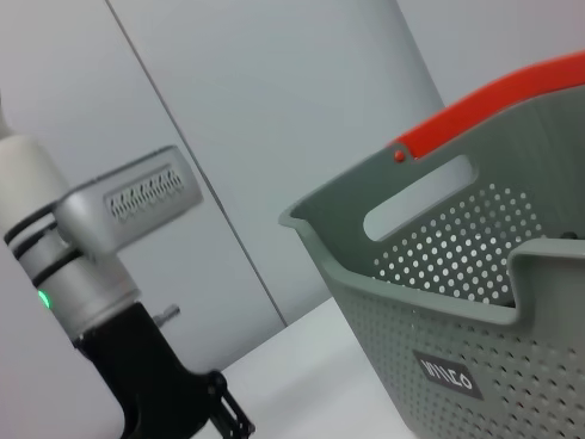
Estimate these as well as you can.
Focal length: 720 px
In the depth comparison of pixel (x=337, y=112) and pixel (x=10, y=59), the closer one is pixel (x=10, y=59).
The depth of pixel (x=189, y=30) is 0.858 metres.
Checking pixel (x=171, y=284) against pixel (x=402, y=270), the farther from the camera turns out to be pixel (x=171, y=284).
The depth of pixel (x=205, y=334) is 0.889 metres.
